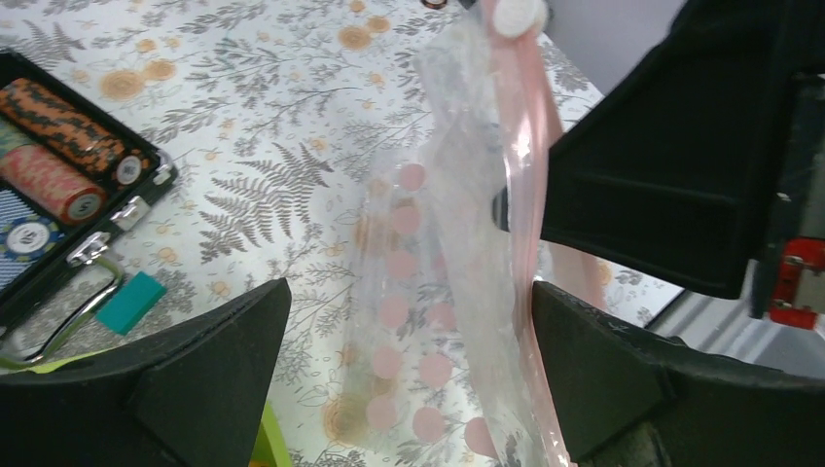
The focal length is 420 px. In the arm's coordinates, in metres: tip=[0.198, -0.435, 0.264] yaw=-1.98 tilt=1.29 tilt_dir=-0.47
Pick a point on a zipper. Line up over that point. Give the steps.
Zipper: at (524, 195)
Going straight down, the gripper lands at: (356, 368)
Offset right in the image ≈ 0.034 m
Offset up in the image ≈ 0.025 m
Image right, in the arm's axes = (cos(yaw), sin(yaw)) = (cos(-1.98), sin(-1.98)) = (-0.398, -0.917)
Image up, in the arm's axes = (-sin(yaw), cos(yaw)) = (0.917, -0.398)
Move = offset right × image right + offset up × image up = 0.034 × (-0.398, -0.917) + 0.025 × (0.917, -0.398) = (0.009, -0.041) m
Target = tip + move = (0.198, -0.435) + (0.009, -0.041) = (0.207, -0.476) m
Distance to move = √(0.009² + (-0.041)²) = 0.042 m
Already lined up (within 0.02 m)? 0.042 ≥ 0.02, so no
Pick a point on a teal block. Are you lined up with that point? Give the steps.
Teal block: at (131, 301)
Going straight down, the gripper lands at: (356, 368)
Offset right in the image ≈ -0.193 m
Offset up in the image ≈ 0.049 m
Image right, in the arm's axes = (cos(yaw), sin(yaw)) = (cos(-1.98), sin(-1.98)) = (-0.398, -0.917)
Image up, in the arm's axes = (-sin(yaw), cos(yaw)) = (0.917, -0.398)
Move = offset right × image right + offset up × image up = -0.193 × (-0.398, -0.917) + 0.049 × (0.917, -0.398) = (0.122, 0.157) m
Target = tip + move = (0.198, -0.435) + (0.122, 0.157) = (0.320, -0.278) m
Distance to move = √(0.122² + 0.157²) = 0.199 m
Lined up (within 0.02 m)? 0.199 ≥ 0.02, so no
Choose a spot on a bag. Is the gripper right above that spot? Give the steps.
Bag: at (429, 292)
Going straight down, the gripper lands at: (356, 368)
Offset right in the image ≈ 0.067 m
Offset up in the image ≈ 0.074 m
Image right, in the arm's axes = (cos(yaw), sin(yaw)) = (cos(-1.98), sin(-1.98)) = (-0.398, -0.917)
Image up, in the arm's axes = (-sin(yaw), cos(yaw)) = (0.917, -0.398)
Move = offset right × image right + offset up × image up = 0.067 × (-0.398, -0.917) + 0.074 × (0.917, -0.398) = (0.041, -0.091) m
Target = tip + move = (0.198, -0.435) + (0.041, -0.091) = (0.239, -0.526) m
Distance to move = √(0.041² + (-0.091)²) = 0.100 m
Lined up (within 0.02 m)? 0.100 ≥ 0.02, so no
